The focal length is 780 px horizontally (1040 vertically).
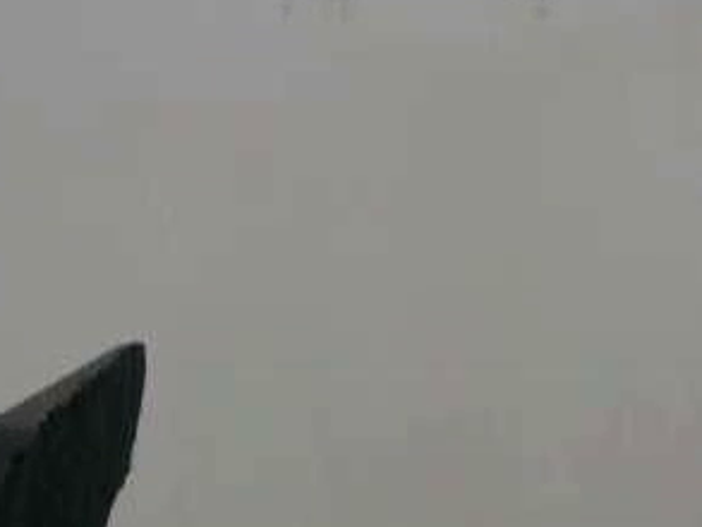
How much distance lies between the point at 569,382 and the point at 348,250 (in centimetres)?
12.9

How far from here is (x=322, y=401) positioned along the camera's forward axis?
1.350 feet

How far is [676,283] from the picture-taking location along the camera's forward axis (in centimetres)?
41.2

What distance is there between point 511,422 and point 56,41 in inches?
11.04

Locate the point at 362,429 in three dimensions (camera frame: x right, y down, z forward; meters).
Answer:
(0.007, 0.067, 0.412)

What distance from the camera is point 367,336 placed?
1.355 feet

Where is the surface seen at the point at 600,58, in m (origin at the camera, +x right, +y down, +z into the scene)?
(0.131, -0.080, 0.414)

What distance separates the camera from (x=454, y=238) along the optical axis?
1.358ft

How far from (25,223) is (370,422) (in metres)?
0.195

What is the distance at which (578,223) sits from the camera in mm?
413

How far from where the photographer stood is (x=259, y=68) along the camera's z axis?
416mm

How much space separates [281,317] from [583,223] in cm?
16.4

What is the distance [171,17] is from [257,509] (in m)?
0.196

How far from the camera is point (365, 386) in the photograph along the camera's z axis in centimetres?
41.2

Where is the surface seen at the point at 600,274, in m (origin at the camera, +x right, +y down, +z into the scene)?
(0.133, 0.005, 0.413)

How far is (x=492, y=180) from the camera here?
0.414 m

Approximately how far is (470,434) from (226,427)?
0.426 feet

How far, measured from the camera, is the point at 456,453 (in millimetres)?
412
